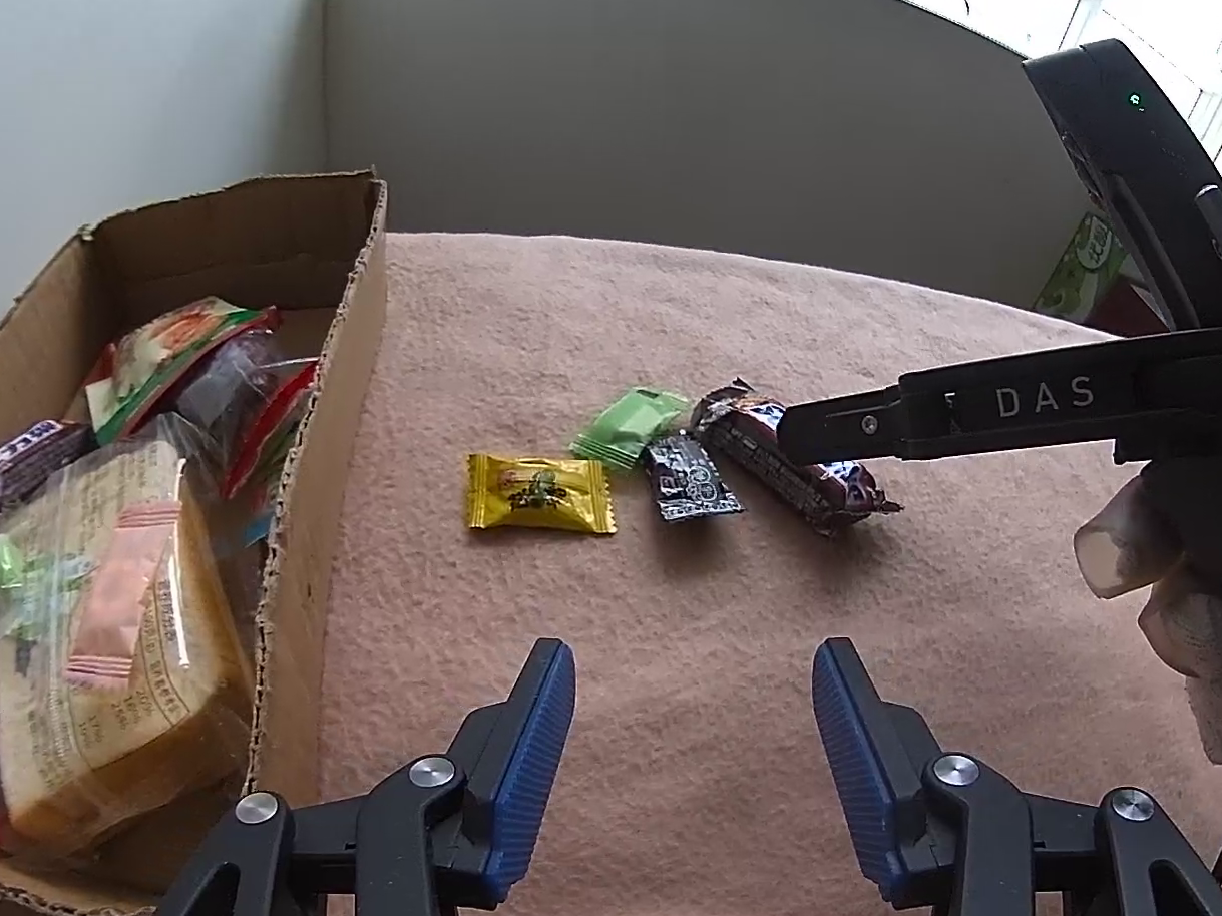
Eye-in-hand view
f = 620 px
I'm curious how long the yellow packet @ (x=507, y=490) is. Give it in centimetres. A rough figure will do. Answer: 5 cm
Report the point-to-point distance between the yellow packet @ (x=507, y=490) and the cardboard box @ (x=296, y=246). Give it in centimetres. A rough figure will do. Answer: 16 cm
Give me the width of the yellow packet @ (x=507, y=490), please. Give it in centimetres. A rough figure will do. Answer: 2 cm
